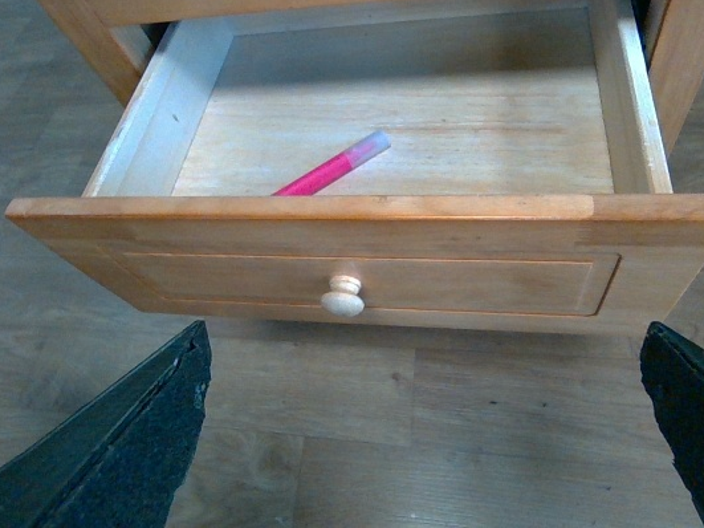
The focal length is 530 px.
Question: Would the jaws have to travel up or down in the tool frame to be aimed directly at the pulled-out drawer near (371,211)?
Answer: down

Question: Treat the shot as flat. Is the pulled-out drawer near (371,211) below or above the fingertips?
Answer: above

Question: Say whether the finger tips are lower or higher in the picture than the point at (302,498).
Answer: higher

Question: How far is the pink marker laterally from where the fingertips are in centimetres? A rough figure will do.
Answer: 4 cm to the left

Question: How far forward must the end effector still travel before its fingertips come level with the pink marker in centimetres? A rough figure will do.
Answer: 28 cm

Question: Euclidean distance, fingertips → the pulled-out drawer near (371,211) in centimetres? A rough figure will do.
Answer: 15 cm

